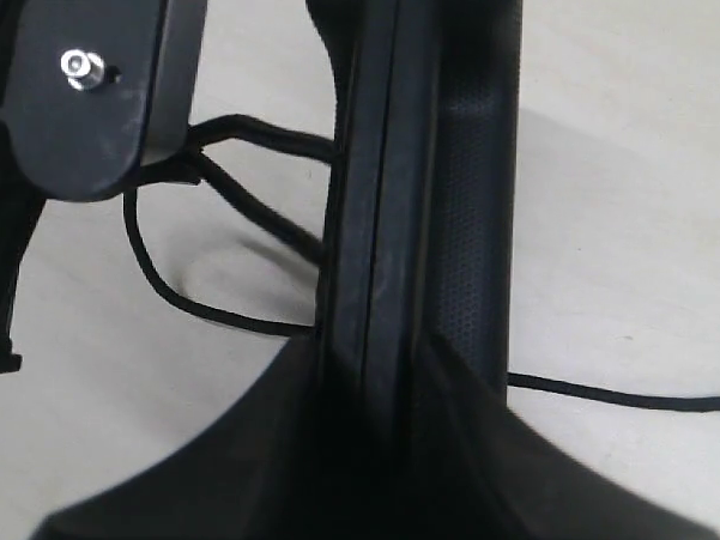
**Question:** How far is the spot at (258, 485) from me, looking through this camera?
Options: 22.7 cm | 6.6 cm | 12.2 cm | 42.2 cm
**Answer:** 6.6 cm

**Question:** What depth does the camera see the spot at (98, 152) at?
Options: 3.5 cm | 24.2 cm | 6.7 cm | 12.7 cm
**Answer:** 12.7 cm

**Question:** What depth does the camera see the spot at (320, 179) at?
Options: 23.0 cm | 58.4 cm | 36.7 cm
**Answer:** 36.7 cm

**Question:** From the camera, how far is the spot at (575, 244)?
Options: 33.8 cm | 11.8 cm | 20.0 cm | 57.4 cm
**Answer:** 33.8 cm

